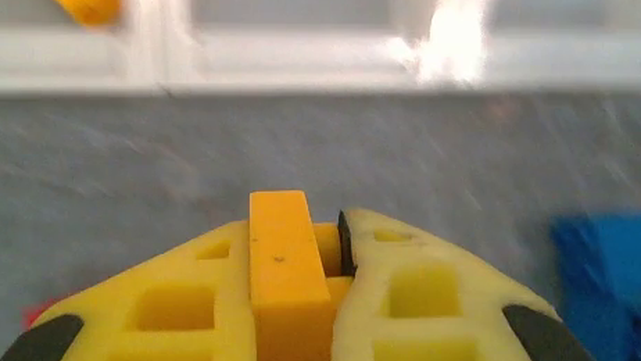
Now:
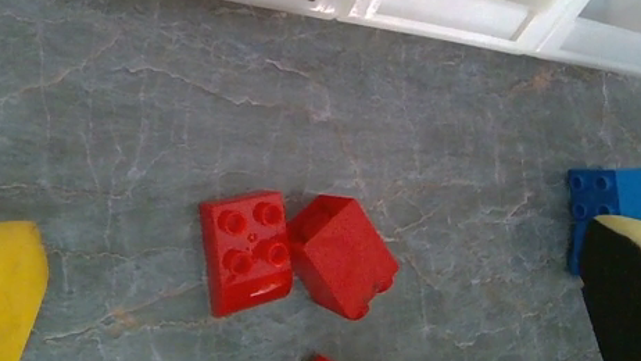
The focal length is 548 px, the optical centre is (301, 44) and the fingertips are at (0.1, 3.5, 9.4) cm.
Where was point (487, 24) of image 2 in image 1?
[364, 61]
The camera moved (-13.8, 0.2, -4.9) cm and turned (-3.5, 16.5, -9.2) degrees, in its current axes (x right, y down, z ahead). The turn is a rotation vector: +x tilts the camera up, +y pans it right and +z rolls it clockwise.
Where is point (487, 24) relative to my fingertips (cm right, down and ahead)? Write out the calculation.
In image 1: (364, 61)
Lens distortion: small
With the camera's turn undone = (364, 61) rotated by (3.5, -16.5, 9.2) degrees = (205, 25)
Parallax in x = 205 - 487 = -282 px
Pixels from centre = 205 - 301 = -96 px
Depth = (focal length * move right - pixels from centre * move ahead) / parallax = (548 * (-13.8) - (-96) * (-4.9)) / (-282) = (-7562.4 - 470.4) / (-282) = -8032.8 / (-282) = 28.5 cm
Right of the camera = (x - centre x) * depth / focal length = (487 - 301) * 28.5 / 548 = 9.7 cm
Down from the camera = (y - centre y) * depth / focal length = (24 - 44) * 28.5 / 548 = -1.0 cm
From the fingertips = (right, down, depth) - fingertips = (9.7, -1.0, 28.5) - (0.1, 3.5, 9.4) = (9.6, -4.5, 19.1) cm
Would closing now pinch that exact spot? no
